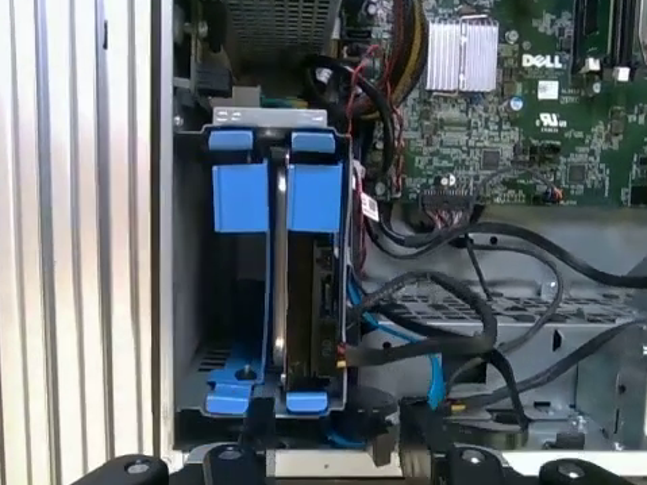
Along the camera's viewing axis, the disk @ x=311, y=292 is 217 mm out.
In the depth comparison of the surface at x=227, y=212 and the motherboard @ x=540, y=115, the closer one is the surface at x=227, y=212.
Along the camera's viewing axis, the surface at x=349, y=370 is 270 mm out.
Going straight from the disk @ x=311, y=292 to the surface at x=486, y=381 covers 113 mm.
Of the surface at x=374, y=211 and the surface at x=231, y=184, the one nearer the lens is the surface at x=231, y=184.
